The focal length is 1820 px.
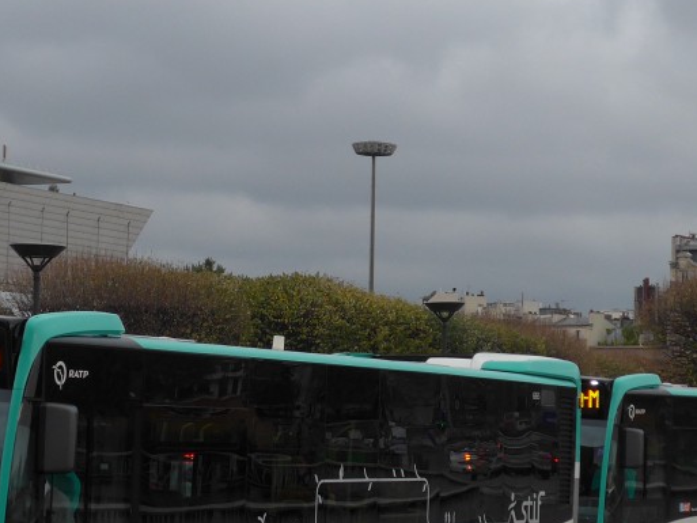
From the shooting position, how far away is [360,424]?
14161mm

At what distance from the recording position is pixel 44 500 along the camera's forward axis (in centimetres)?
1051

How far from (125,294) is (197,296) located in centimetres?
237

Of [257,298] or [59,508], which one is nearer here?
[59,508]

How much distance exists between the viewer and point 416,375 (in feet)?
49.6

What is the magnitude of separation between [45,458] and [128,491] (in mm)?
1195

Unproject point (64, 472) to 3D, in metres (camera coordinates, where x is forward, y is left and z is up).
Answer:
(10.55, 1.65, -1.23)

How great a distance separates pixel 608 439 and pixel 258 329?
47.1 meters

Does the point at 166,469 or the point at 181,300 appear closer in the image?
the point at 166,469

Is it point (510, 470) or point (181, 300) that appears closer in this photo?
point (510, 470)

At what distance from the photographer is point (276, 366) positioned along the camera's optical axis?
13.1 metres

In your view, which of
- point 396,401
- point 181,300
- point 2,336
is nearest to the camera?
point 2,336

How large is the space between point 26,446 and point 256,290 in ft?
188

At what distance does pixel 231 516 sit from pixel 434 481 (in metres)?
3.17

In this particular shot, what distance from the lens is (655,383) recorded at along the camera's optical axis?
21166 millimetres

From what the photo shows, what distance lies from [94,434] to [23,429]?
0.75 meters

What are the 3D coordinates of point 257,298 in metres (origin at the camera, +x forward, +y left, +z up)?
(67.56, 3.39, -1.37)

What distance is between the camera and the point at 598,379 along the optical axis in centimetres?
2083

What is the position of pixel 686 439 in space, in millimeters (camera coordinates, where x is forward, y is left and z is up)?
(21576, -3980, -2096)

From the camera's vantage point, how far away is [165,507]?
38.4 feet

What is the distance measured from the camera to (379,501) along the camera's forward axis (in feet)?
47.2

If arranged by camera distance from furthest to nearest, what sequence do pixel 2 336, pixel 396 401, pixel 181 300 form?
pixel 181 300 → pixel 396 401 → pixel 2 336

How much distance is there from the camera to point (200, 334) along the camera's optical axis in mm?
59552
